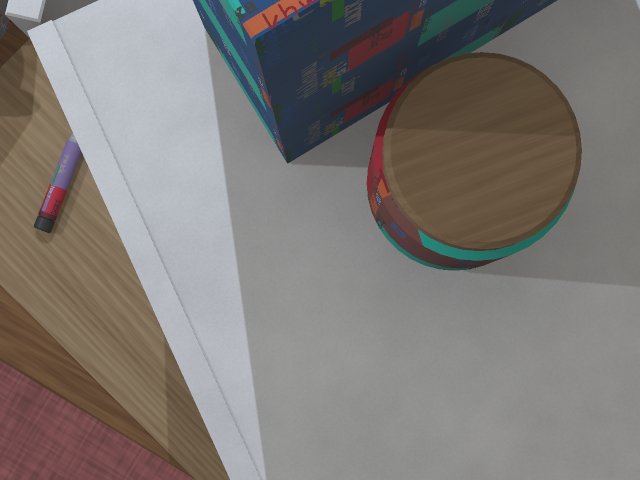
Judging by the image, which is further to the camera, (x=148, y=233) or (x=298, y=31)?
(x=148, y=233)

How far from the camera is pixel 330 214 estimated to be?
19.74 inches

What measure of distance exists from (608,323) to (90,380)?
528 mm

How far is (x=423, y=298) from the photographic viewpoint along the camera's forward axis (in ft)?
1.637

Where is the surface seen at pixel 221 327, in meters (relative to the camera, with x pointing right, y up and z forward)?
(-0.037, -0.033, 0.499)

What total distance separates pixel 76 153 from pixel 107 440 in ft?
2.495

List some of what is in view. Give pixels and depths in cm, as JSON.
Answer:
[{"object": "marker", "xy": [58, 186], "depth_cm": 93.9}]

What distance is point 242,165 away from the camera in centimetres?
50.3

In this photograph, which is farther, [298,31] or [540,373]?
[540,373]

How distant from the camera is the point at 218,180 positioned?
50.3 cm

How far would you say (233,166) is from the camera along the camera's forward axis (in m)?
0.503

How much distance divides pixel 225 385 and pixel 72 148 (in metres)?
0.480

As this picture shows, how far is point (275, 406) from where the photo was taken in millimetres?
497

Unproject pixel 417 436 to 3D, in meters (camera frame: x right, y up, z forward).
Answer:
(0.036, -0.074, 0.496)

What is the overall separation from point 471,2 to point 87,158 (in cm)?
17.5

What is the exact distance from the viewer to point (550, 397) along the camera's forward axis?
496 millimetres

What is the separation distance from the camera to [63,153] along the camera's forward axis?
942 millimetres

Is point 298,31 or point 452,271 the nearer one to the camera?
point 298,31
